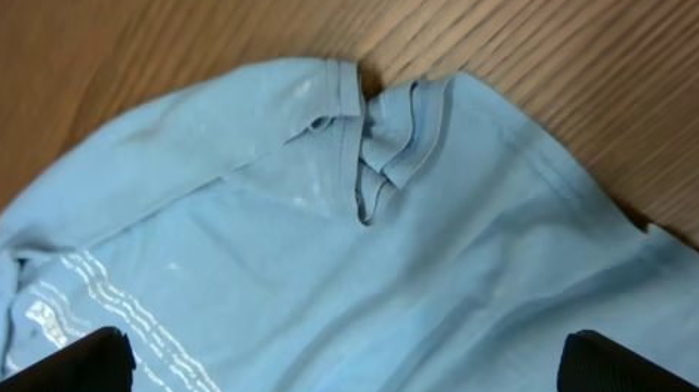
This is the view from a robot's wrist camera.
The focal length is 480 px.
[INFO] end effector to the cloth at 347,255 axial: 5.9in
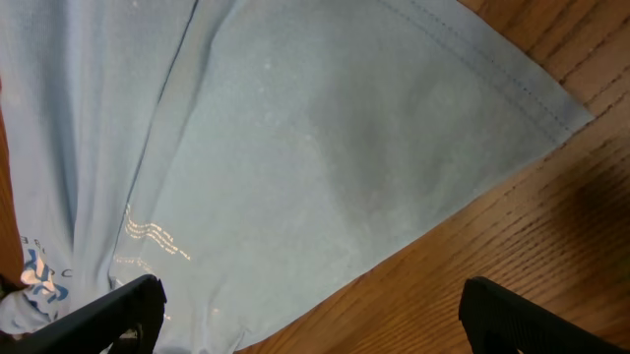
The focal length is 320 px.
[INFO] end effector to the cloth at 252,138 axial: 4.4in
